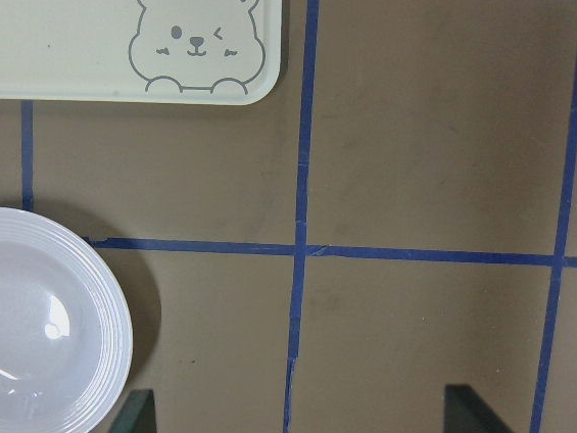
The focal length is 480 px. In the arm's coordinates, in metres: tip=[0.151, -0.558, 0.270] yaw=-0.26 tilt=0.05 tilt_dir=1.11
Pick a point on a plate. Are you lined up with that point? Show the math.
Plate: pixel (19, 328)
Spot straight below the gripper: (273, 269)
Gap right in the image ~ -0.232 m
Gap up in the image ~ -0.048 m
Image right, in the arm's axes = (cos(yaw), sin(yaw)) = (cos(-0.26), sin(-0.26)) = (0.966, -0.257)
Image up, in the arm's axes = (-sin(yaw), cos(yaw)) = (0.257, 0.966)
Move = gap right * image right + gap up * image up = -0.232 * (0.966, -0.257) + (-0.048) * (0.257, 0.966) = (-0.236, 0.013) m
New position = tip + move = (0.151, -0.558) + (-0.236, 0.013) = (-0.085, -0.545) m
Distance to move = sqrt((-0.236)**2 + 0.013**2) = 0.236 m
Lined up (within 0.02 m)? 0.236 >= 0.02, so no
